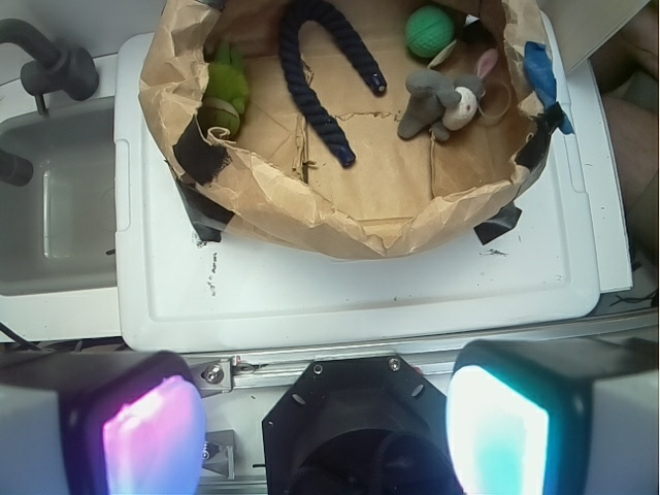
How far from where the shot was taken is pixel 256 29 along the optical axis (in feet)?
0.96

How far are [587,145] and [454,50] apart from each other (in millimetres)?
152

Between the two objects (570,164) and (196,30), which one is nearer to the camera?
(196,30)

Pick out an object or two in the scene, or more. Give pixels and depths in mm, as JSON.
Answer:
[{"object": "white tray", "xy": [362, 294], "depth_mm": 283}, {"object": "grey sink", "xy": [57, 206], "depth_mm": 398}]

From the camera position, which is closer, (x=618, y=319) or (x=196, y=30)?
(x=196, y=30)

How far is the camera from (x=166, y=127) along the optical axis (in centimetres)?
18.5

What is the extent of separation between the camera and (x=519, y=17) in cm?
19.0

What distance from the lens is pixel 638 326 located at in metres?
0.28

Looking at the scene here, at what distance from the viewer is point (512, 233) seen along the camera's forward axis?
0.939 ft

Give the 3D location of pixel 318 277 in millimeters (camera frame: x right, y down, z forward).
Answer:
(4, 21, 286)

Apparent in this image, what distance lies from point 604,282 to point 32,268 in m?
0.59

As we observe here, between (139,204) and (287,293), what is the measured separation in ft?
0.52

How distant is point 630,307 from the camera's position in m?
0.28

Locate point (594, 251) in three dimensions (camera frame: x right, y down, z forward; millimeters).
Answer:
(248, -1, 283)

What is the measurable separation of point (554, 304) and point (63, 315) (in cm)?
45.7

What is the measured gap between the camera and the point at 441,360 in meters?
0.28

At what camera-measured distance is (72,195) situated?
1.301ft
